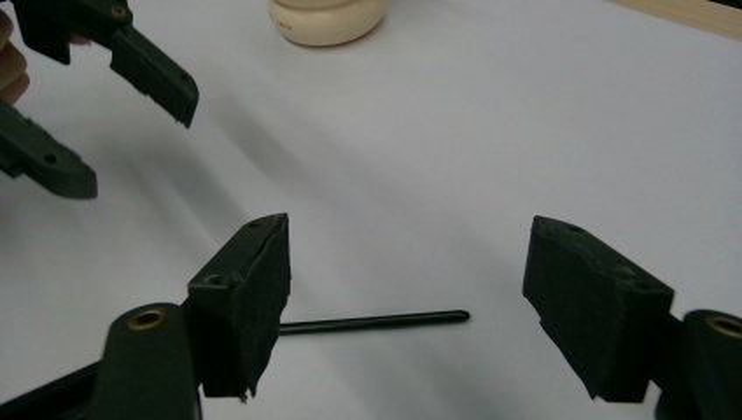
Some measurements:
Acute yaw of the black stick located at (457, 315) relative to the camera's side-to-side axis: 2°
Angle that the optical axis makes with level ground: 54°
